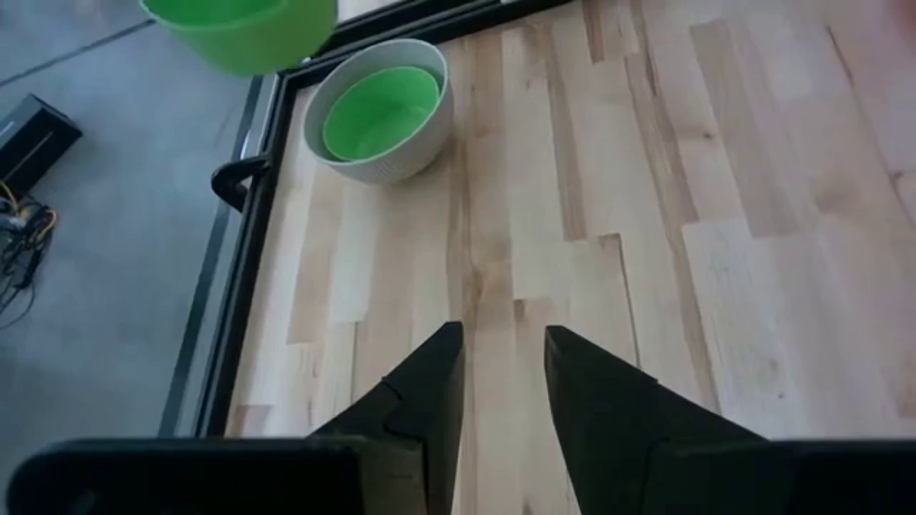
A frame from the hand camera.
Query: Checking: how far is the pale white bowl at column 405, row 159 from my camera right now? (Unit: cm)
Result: 40.4 cm
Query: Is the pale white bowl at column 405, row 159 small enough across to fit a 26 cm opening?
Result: yes
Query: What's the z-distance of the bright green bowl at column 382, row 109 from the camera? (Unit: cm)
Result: 48.4 cm
